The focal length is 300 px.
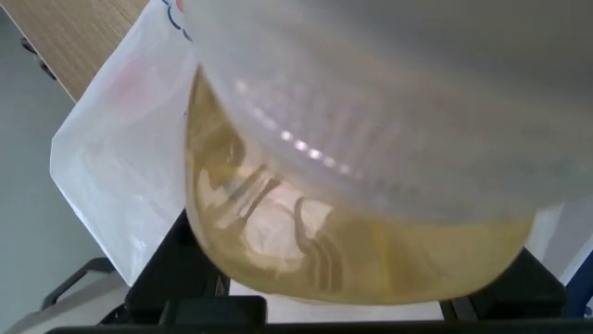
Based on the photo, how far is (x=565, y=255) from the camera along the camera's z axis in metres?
0.14

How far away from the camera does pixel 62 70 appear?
0.803 feet

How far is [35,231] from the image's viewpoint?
0.96m

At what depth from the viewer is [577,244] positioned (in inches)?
5.63

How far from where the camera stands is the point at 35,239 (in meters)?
0.95

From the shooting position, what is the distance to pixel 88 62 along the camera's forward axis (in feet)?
0.81

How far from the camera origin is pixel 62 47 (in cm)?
25.3

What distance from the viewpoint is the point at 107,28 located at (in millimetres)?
261
